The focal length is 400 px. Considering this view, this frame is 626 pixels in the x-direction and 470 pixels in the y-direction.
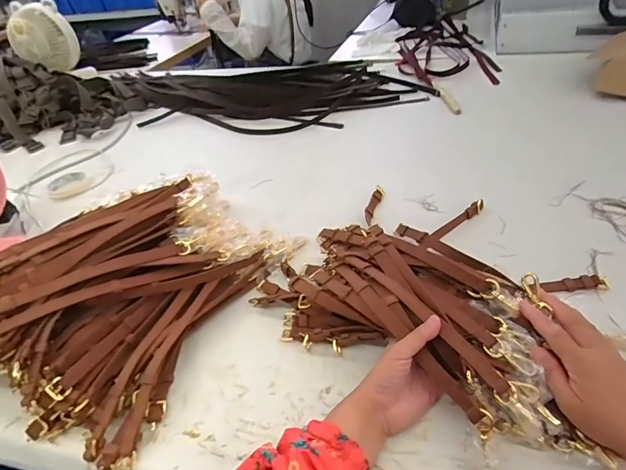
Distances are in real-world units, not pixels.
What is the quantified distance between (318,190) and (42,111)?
3.027ft

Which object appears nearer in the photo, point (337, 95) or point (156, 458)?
point (156, 458)

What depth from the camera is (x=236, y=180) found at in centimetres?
89.3

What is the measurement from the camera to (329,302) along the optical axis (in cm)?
51.6

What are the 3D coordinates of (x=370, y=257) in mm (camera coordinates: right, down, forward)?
(79, 30, 540)

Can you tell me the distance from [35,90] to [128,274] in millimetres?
989

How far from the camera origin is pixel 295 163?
897 millimetres

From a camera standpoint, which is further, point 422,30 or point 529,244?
point 422,30

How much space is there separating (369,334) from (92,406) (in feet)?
1.096

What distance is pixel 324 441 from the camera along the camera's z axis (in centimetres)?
37.7

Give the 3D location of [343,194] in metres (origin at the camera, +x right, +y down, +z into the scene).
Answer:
(0.061, -0.079, 0.785)

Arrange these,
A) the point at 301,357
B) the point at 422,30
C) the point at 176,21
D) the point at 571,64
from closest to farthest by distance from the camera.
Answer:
the point at 301,357, the point at 571,64, the point at 422,30, the point at 176,21

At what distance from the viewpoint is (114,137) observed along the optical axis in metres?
1.137

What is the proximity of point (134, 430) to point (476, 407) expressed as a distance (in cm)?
37.2

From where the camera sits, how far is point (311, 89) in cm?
106.8

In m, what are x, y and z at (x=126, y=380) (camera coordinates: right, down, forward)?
(-0.224, 0.177, 0.510)

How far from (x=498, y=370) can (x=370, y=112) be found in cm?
73.2

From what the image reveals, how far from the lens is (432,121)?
37.72 inches

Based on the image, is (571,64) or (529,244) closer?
(529,244)

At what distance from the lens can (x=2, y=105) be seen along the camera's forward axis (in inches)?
48.12

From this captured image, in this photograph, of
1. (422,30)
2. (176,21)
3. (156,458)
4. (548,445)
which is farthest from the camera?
(176,21)

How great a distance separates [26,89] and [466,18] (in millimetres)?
1379

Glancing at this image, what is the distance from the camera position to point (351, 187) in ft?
2.652
